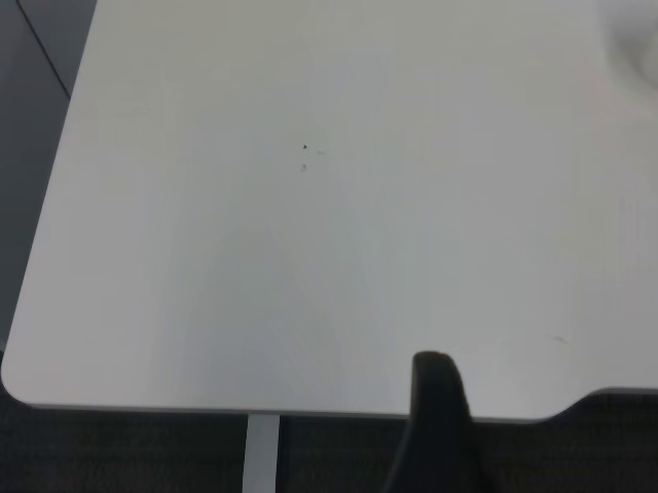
the spot at (427, 75) camera depth: 595 mm
the spot at (21, 224) depth: 919 mm
the spot at (21, 224) / the spot at (480, 210) distance: 696 mm
